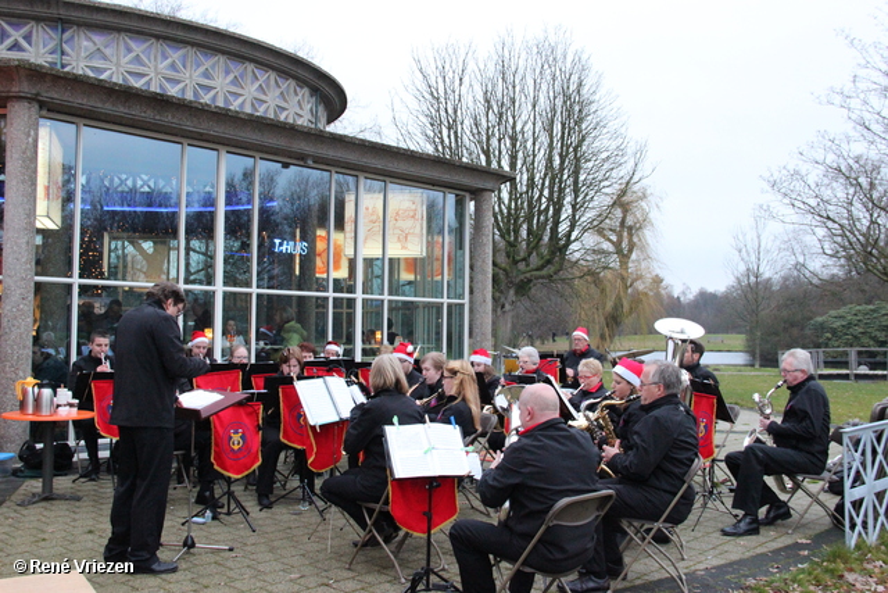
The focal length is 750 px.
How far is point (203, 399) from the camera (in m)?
5.691
